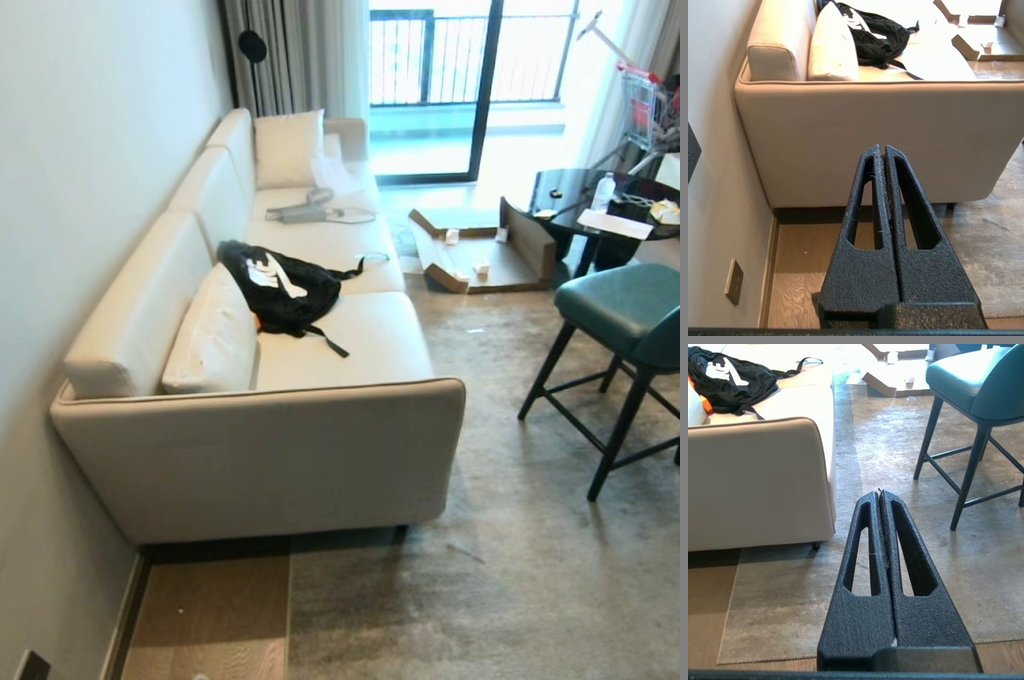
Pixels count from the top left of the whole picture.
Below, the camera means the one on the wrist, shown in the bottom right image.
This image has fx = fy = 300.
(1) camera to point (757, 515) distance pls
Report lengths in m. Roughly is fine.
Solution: Around 1.0 metres.
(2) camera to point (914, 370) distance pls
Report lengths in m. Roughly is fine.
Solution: Around 2.3 metres.
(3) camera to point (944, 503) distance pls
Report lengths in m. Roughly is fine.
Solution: Around 1.5 metres.
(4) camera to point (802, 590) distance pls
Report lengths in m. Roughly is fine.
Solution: Around 1.2 metres.
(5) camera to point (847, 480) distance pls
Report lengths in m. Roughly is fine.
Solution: Around 1.6 metres.
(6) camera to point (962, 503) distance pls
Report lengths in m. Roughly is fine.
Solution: Around 1.3 metres.
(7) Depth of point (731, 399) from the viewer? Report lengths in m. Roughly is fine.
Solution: Around 1.3 metres.
